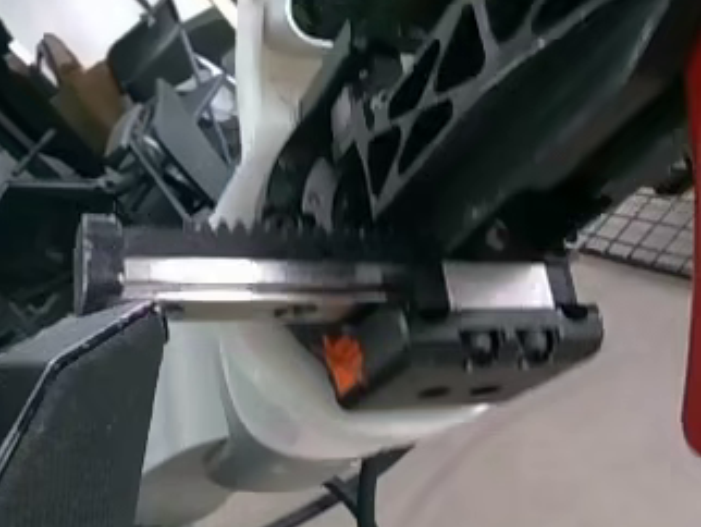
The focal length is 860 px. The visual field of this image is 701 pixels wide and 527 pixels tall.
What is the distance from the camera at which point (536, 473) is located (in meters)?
0.288

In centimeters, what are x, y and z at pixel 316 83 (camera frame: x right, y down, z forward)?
(-0.5, -3.0, 14.1)

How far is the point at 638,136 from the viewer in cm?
9.0

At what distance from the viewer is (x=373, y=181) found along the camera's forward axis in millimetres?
116

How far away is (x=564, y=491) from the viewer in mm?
275

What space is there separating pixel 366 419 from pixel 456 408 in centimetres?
1.8

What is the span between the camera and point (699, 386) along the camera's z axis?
8.2cm

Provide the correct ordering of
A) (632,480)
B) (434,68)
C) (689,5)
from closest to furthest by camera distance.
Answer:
(689,5) < (434,68) < (632,480)

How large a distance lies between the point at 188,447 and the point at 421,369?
93 mm

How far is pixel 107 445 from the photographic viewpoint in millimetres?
84

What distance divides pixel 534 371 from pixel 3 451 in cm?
8.2

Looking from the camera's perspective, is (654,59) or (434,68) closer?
(654,59)

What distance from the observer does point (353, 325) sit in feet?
0.418

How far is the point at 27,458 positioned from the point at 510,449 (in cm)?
25.5

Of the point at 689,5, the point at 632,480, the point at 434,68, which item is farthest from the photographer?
the point at 632,480

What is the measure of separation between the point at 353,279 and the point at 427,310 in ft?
0.035

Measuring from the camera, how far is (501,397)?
141 mm

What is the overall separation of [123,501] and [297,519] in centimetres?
26.6

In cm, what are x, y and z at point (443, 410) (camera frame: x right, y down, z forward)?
(1.6, 2.5, 14.6)

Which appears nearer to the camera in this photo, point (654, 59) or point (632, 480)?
point (654, 59)

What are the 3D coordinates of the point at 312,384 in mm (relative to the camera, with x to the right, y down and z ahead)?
(-7, 22, 158)

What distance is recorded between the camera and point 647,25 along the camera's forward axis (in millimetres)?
75
